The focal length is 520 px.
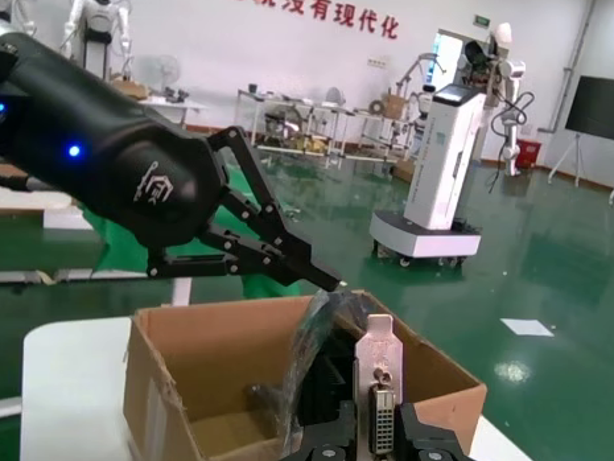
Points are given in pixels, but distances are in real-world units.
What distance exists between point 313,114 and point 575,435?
555.5 cm

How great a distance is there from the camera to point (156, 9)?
247.05 inches

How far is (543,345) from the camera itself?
2.577 metres

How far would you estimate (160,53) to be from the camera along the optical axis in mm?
6419

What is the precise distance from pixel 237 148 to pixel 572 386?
93.89 inches

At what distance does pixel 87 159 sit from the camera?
31.0 cm

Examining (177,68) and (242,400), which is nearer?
(242,400)

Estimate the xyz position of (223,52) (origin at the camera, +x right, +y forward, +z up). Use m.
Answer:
(-1.046, 6.646, 2.265)

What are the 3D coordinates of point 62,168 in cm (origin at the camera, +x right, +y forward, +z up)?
(-14.2, 31.3, 3.6)

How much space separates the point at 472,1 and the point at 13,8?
5.756 metres

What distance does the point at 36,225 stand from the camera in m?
3.106

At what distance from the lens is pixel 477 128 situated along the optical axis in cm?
325.2

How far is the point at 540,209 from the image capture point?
18.831 ft

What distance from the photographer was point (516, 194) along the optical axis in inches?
246.94

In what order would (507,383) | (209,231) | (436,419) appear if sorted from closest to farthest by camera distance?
(209,231) < (436,419) < (507,383)

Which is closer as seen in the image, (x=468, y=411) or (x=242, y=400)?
(x=468, y=411)

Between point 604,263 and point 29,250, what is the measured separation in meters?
4.133

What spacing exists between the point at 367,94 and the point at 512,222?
3.231 m

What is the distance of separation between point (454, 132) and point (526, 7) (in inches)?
219.44

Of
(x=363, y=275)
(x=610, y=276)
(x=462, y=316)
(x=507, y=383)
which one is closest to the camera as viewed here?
(x=507, y=383)

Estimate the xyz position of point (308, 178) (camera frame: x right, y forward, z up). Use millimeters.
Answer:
(22, 5383, 533)

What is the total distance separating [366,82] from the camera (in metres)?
7.274

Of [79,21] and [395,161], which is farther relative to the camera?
[395,161]
